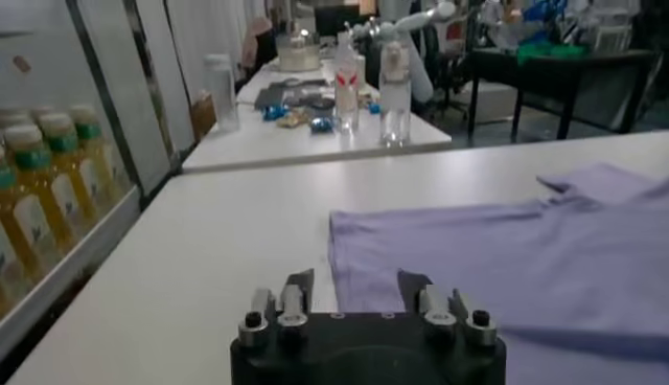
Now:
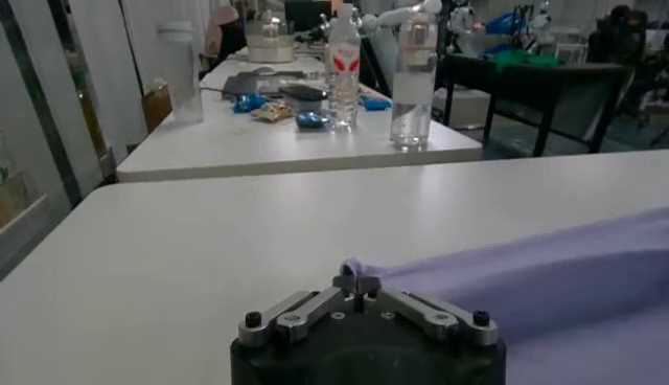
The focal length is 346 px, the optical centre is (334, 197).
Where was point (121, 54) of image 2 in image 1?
[172, 72]
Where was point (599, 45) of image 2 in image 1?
[645, 26]
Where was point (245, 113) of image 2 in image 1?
[272, 121]
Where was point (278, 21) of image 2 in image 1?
[306, 33]
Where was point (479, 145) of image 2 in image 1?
[448, 139]
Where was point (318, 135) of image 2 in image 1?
[326, 136]
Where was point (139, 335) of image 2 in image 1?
[206, 247]
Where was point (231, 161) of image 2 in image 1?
[259, 158]
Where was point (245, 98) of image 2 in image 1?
[272, 109]
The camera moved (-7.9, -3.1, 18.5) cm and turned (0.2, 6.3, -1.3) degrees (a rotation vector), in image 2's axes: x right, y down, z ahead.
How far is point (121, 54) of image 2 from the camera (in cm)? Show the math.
In image 1: (172, 72)
Lens distortion: small
With the camera's turn undone = (172, 72) rotated by (-0.2, -6.3, 1.3) degrees = (126, 62)
Shift in y = 62 − 54 = 8 px, too small to triangulate
Depth by eye ≈ 223.9 cm
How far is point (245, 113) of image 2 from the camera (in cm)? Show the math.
In image 1: (272, 121)
Lens distortion: small
With the camera's turn undone = (272, 121) rotated by (-0.2, -6.3, 1.3) degrees = (234, 118)
Shift in x = 234 − 245 = -11 px
Pixels from centre = 234 − 334 = -100 px
Depth = (focal length × move right − pixels from centre × move ahead) / shift = (346 × (-7.9) − (-100) × 18.5) / (-11) = (-2733.4 − (-1850)) / (-11) = -883.4 / (-11) = 80.3 cm
